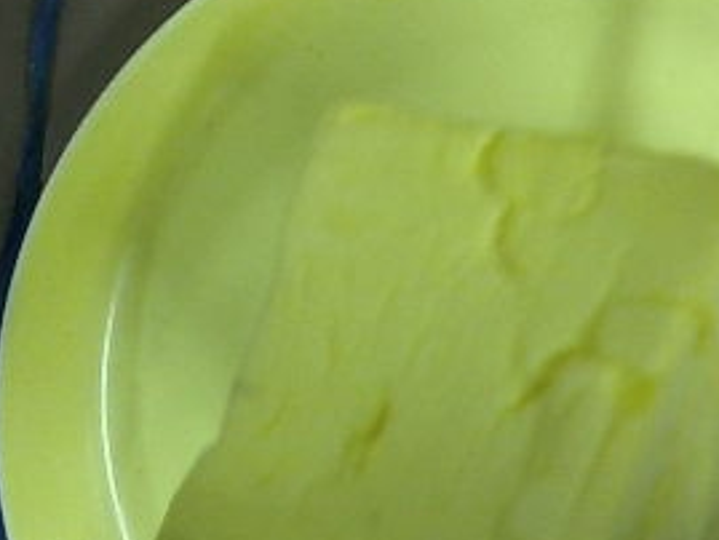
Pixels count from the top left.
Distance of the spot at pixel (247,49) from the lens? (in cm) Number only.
20.7
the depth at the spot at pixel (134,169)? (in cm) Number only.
21.2
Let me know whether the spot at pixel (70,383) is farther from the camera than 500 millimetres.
Nope.
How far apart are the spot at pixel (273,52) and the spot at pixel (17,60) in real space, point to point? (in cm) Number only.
4.9
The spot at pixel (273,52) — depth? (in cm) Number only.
20.8
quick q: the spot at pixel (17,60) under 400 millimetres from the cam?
Yep.
